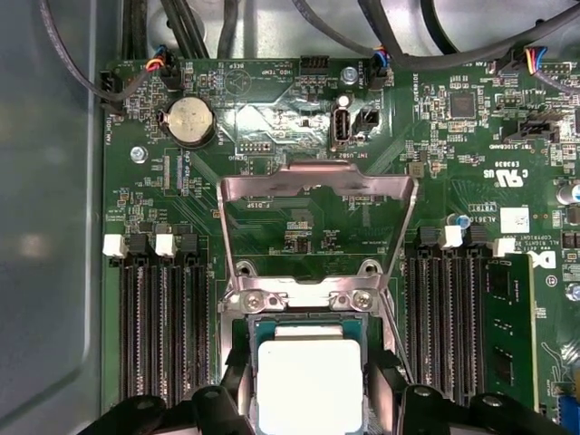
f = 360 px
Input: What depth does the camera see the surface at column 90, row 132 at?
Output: Approximately 15.3 cm
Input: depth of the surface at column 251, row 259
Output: Approximately 15.8 cm
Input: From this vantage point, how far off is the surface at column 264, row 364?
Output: Approximately 14.6 cm
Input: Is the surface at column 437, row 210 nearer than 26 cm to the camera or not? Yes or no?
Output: Yes
